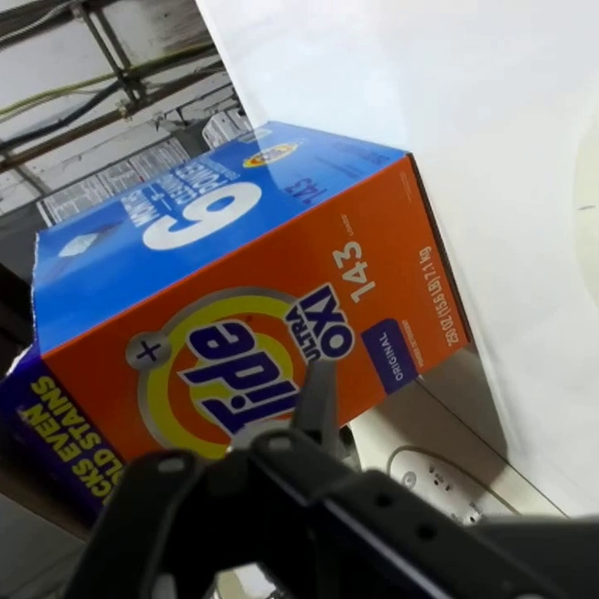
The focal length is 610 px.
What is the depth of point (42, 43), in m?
1.98
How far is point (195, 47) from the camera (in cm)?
225.7
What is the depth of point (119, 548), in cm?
8.6
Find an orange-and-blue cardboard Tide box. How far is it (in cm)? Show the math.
Pixel: (235, 286)
Opposite edges: (1, 417), (431, 214)
Apparent span = √((431 - 1)² + (417 - 214)²) = 476 px
Actual span ≈ 28.2 cm
Distance = focal length × actual span / apparent span = 610 × 28.2 / 476 = 36.1 cm
